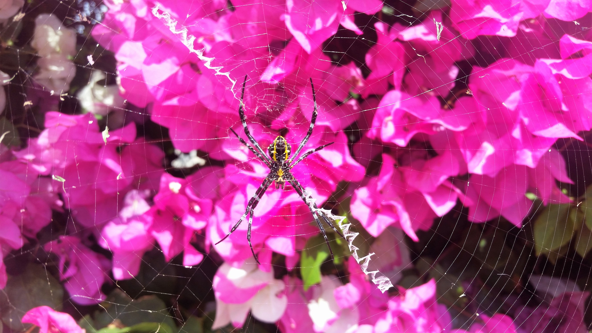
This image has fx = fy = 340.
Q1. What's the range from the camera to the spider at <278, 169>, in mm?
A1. 117 mm.

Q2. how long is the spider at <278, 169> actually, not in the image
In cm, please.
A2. 6.2 cm.

